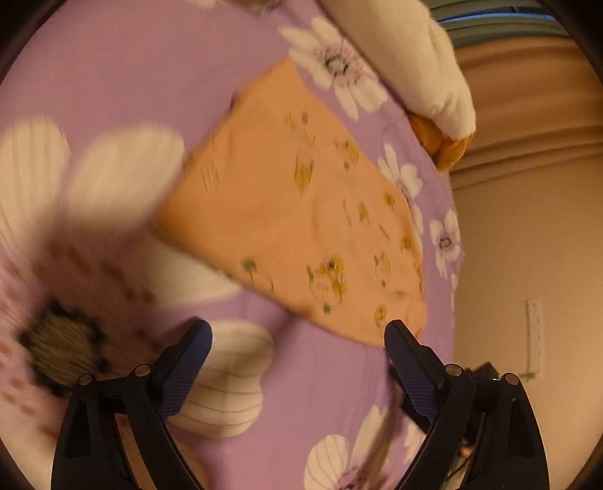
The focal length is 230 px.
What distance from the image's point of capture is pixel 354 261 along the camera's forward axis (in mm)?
227

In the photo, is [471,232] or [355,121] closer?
[355,121]

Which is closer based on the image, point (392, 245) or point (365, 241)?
point (365, 241)

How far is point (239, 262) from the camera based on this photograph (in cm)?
12.9

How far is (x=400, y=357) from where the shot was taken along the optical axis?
0.091 meters

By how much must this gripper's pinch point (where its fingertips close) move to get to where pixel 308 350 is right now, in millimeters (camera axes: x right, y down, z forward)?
(5, 37, 37)

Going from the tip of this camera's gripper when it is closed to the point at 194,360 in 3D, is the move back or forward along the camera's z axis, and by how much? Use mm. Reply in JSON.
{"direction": "back", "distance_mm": 45}

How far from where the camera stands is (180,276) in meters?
0.108

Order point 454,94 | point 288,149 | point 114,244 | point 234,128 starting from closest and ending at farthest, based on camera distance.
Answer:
1. point 114,244
2. point 234,128
3. point 288,149
4. point 454,94

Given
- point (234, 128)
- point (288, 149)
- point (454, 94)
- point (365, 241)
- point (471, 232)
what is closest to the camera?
point (234, 128)

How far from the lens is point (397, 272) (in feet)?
1.020

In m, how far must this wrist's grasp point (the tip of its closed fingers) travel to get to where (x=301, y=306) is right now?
0.030

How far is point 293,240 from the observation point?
166 millimetres

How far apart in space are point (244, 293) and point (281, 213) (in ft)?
0.206

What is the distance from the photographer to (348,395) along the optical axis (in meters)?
0.193

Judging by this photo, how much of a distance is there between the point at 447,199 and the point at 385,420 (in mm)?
572

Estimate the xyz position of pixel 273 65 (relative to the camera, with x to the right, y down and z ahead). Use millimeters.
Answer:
(-32, -223, 198)

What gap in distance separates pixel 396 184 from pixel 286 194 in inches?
12.57

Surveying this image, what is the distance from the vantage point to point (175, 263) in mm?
107

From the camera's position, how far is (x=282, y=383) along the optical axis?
143 millimetres

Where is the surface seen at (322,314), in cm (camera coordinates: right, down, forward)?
(1.7, 4.5, 17.7)

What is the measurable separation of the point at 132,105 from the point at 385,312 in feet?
1.026

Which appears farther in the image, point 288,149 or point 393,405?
point 393,405

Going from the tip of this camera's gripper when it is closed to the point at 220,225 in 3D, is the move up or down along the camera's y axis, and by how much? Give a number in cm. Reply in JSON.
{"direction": "up", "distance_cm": 5.2}

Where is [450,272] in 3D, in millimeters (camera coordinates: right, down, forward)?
(540, 54, 711)

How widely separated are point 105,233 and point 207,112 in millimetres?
110

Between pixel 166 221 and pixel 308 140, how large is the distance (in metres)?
0.161
